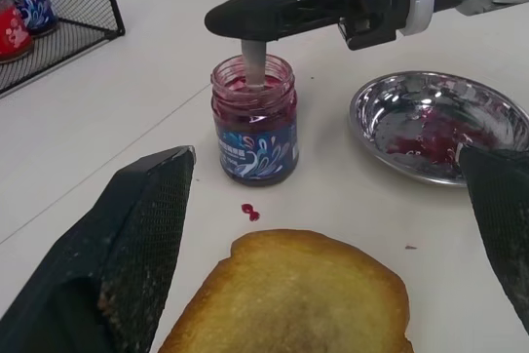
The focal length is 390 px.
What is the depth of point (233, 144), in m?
0.249
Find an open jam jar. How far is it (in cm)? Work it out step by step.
Location: (254, 119)
Edge pixels: (215, 121), (296, 119)
Size in pixels = √((296 − 215)² + (121 − 119)²) = 81 px
True size ≈ 5.2 cm
Depth = focal length × true size ÷ size in pixels = 390 × 5.2 ÷ 81 = 25.0 cm
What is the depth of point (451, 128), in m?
0.314
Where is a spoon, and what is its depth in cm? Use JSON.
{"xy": [252, 63], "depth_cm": 23.8}
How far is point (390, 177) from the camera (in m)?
0.276
